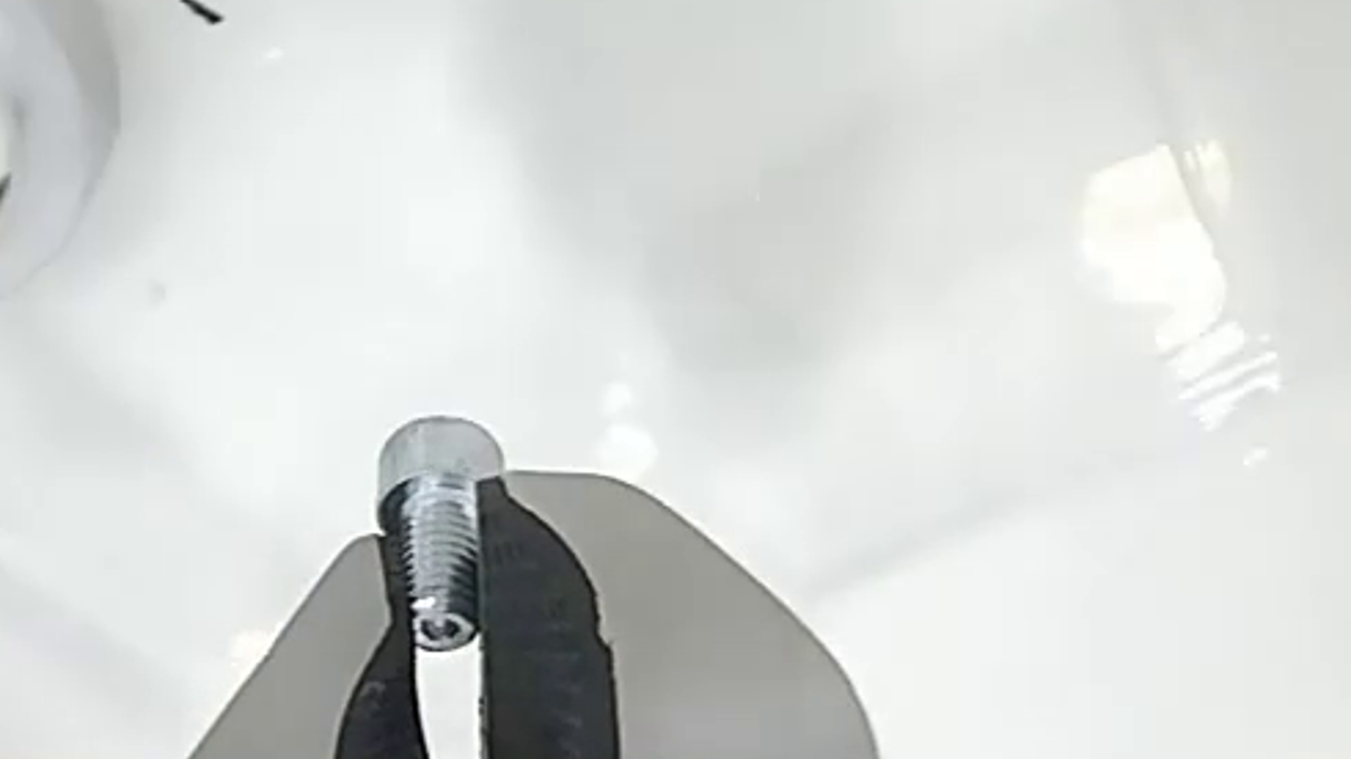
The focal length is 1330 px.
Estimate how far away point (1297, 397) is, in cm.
17.0
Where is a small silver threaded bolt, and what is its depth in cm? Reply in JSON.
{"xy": [441, 529], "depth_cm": 12.7}
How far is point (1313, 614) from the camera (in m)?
0.197
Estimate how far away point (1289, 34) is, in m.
0.137
